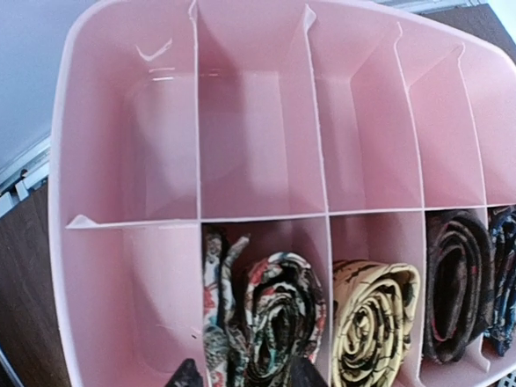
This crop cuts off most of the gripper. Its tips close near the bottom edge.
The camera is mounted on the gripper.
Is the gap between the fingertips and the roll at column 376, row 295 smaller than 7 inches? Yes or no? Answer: Yes.
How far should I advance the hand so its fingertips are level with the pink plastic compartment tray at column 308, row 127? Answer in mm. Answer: About 94 millimetres.
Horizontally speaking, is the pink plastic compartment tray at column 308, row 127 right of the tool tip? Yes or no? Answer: Yes.
